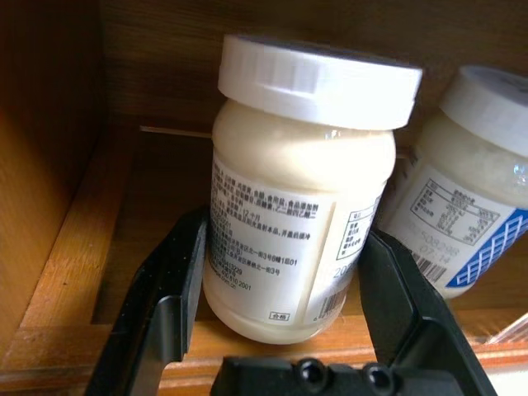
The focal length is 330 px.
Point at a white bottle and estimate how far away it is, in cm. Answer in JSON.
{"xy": [305, 153], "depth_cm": 6.9}
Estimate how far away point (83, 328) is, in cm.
10.5
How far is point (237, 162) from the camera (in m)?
0.076
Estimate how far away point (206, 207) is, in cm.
9.9
